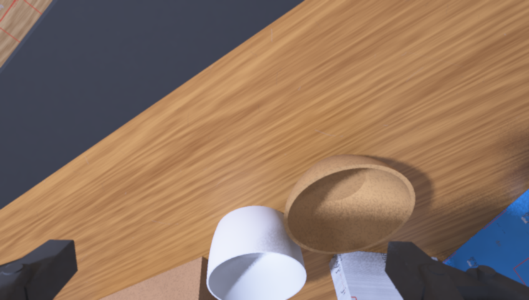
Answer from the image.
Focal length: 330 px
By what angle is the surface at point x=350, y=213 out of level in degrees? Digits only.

54

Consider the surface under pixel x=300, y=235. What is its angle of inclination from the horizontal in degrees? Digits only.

72

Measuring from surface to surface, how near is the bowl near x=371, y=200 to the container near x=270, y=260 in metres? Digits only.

0.008

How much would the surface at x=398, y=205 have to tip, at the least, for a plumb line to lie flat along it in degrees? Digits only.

23

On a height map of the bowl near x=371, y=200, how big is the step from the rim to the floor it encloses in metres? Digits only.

0.034

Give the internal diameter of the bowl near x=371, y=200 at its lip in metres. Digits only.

0.085

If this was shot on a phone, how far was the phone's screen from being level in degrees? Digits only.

38

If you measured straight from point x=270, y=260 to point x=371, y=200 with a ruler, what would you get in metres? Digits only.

0.113

